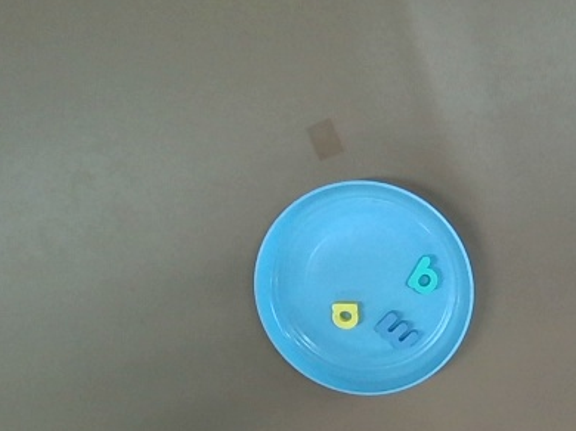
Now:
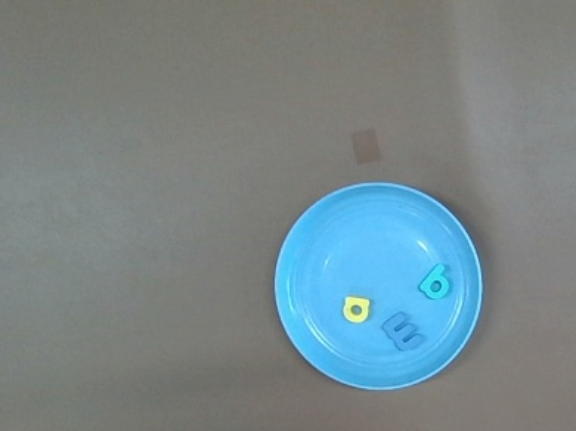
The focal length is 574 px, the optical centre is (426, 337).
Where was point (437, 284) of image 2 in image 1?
[426, 277]
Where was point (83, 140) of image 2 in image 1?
[32, 179]
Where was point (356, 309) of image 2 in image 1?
[345, 315]
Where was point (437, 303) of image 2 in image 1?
[429, 296]
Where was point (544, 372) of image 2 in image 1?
[551, 351]
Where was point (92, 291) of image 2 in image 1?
[79, 331]
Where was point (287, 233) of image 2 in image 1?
[260, 245]
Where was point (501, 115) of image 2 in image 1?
[469, 80]
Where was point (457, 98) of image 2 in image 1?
[416, 68]
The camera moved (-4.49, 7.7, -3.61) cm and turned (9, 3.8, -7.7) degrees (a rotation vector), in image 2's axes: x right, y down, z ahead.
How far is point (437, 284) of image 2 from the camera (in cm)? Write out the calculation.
In image 1: (426, 277)
Lens distortion: small
Corrected for the turn = (426, 277) rotated by (-9, -3.8, 7.7) degrees = (390, 365)
Shift in y = 365 - 284 = 81 px
Pixels from centre = 365 - 337 = 28 px
Depth = (focal length * move down - pixels from centre * move ahead) / shift = (574 * 7.7 - 28 * (-3.61)) / 81 = (4419.8 - (-101.08)) / 81 = 4520.88 / 81 = 55.8 cm
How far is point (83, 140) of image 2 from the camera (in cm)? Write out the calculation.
In image 1: (32, 179)
Lens distortion: too large to triangulate
Depth ≈ 54.5 cm
